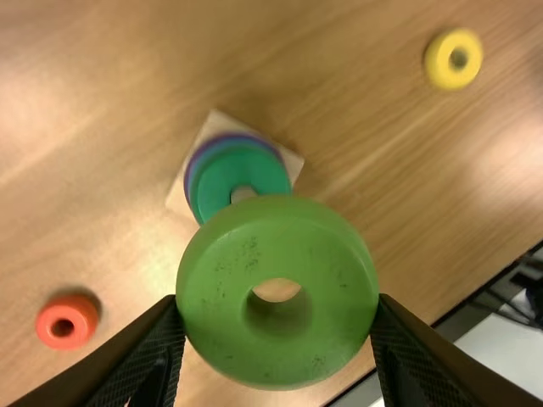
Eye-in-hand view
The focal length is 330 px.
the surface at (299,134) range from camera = 284 mm
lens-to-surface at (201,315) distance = 87 mm
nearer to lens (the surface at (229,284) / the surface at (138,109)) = The surface at (229,284)
